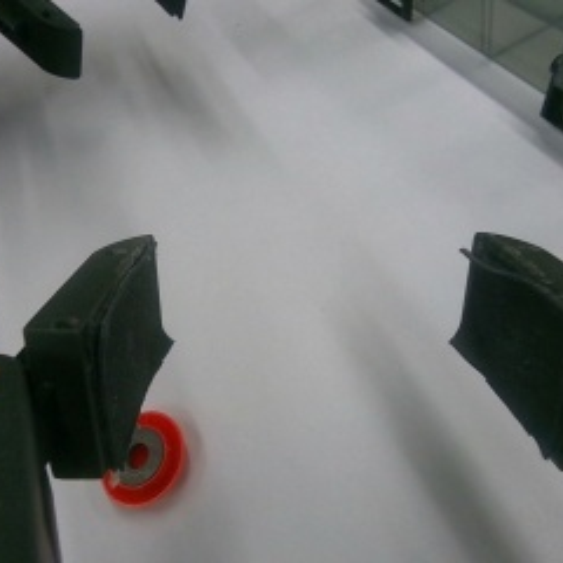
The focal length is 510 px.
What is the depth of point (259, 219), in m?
0.208
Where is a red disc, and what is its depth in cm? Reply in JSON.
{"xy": [137, 486], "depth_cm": 15.2}
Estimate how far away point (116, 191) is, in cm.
24.7
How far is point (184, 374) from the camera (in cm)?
17.8
